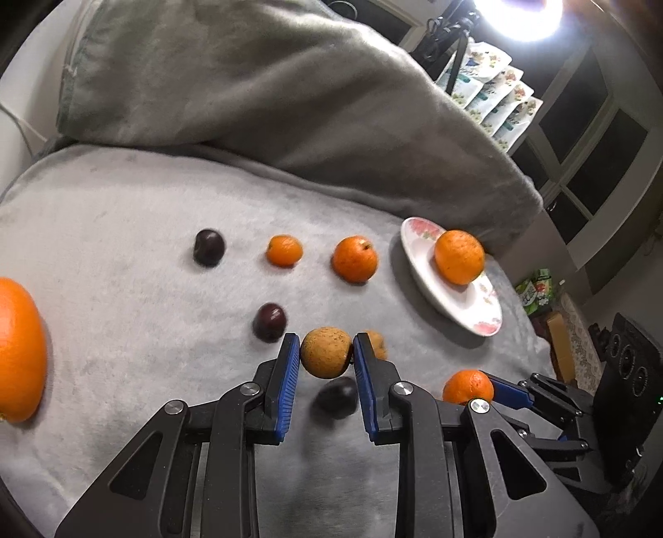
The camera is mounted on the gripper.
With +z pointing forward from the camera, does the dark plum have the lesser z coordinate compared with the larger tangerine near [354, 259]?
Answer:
yes
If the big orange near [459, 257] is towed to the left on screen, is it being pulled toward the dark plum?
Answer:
yes
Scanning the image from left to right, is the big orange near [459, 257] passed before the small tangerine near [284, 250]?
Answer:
no
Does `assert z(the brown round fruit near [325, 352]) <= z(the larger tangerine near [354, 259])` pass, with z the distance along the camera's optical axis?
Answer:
yes
